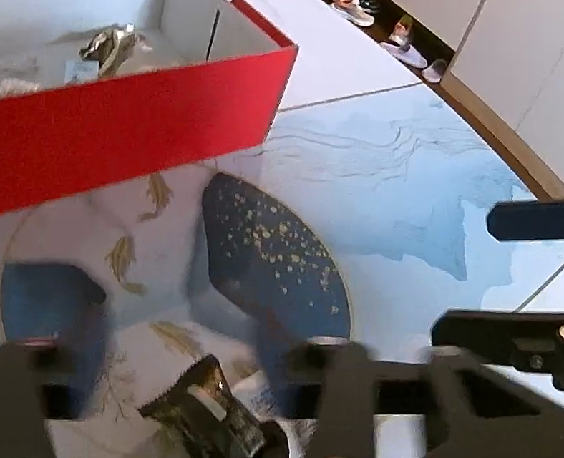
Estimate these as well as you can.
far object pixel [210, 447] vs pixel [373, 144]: pixel [373, 144]
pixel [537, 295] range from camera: 47.8cm
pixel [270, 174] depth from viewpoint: 46.4cm
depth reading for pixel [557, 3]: 175.7cm
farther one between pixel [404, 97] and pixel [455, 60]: pixel [455, 60]
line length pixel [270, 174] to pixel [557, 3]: 188.1cm
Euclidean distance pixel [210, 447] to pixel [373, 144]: 36.4cm
